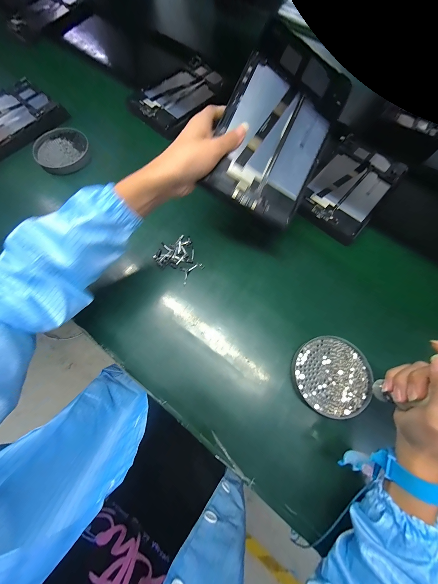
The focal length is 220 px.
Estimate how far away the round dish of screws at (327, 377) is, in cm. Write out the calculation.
Opposite edges: (332, 336), (332, 419)
Actual size ≈ 12.7 cm
Size in the image = 419 - 336 = 83 px
Distance = focal length × actual size / size in the image = 220 × 12.7 / 83 = 33.7 cm
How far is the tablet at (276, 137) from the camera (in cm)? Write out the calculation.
Opposite edges: (307, 45), (236, 203)
Actual size ≈ 24.6 cm
Size in the image = √((307 - 236)² + (203 - 45)²) = 173 px
Distance = focal length × actual size / size in the image = 220 × 24.6 / 173 = 31.3 cm
